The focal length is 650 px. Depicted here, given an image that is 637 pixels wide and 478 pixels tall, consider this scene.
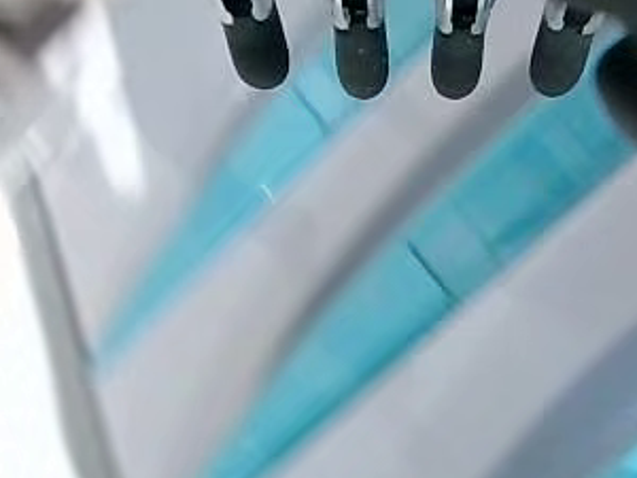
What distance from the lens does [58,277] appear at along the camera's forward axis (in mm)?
384

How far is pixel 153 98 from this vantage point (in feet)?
1.303

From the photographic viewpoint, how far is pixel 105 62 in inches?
18.05

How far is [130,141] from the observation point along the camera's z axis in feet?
1.296

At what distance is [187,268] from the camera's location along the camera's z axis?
1.026 feet

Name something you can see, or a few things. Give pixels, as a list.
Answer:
- blue fronts (429,262)

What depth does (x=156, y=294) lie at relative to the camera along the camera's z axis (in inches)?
12.60
